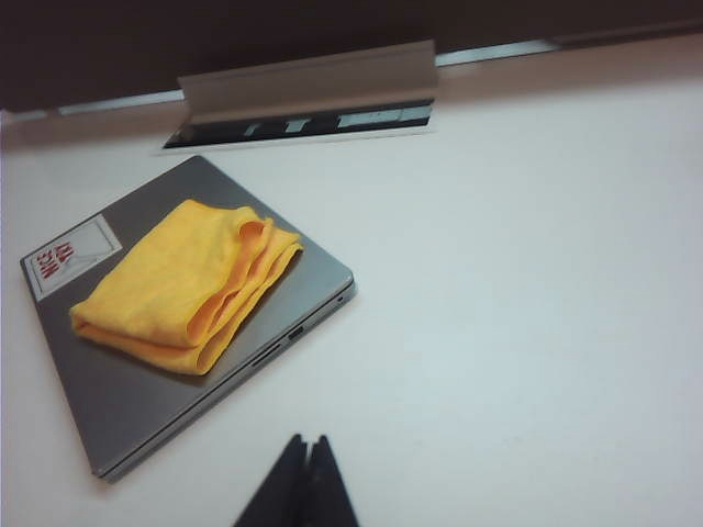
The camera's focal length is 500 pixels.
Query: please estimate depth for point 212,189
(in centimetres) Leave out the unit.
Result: 54.4
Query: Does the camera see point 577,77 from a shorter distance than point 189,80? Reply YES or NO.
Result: YES.
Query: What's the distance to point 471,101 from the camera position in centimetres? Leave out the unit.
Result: 57.9
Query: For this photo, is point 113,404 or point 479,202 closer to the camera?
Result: point 113,404
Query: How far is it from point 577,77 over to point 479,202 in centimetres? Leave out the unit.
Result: 22.8
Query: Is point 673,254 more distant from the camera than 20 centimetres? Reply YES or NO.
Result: YES.
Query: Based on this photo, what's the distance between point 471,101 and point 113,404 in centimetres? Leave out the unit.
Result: 47.5
